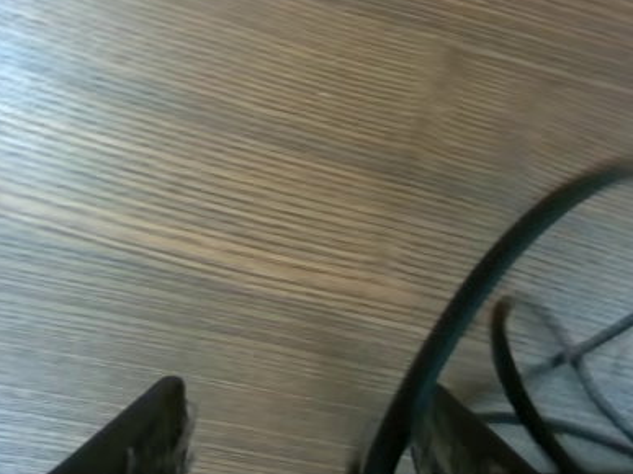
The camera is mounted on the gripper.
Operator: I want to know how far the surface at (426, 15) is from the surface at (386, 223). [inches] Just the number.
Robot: 2.9
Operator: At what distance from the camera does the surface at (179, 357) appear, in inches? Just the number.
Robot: 7.3
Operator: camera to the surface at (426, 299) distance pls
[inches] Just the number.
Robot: 7.7
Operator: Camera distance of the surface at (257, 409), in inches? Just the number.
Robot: 7.5
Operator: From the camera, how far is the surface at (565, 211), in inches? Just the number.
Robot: 7.8
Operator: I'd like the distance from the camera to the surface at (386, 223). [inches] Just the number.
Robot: 7.5
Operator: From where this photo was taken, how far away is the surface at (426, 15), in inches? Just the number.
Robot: 7.2
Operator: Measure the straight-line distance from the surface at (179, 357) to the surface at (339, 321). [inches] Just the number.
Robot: 2.3
